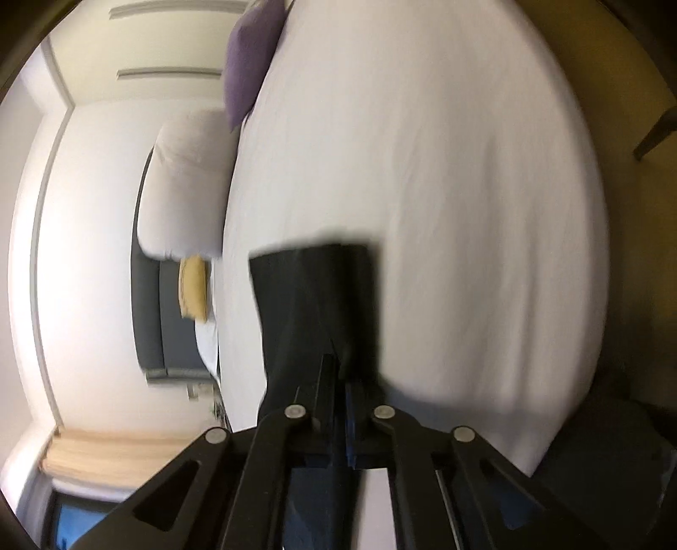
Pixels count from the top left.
(1) Is the point at (160, 316) more in the foreground than the point at (487, 188)?
Solution: no
(2) how far is it the point at (156, 145) to the point at (197, 157)
Solution: about 22.6 cm
(3) Identify whichever of the point at (189, 246) and the point at (201, 317) lies farther from the camera.
Solution: the point at (201, 317)
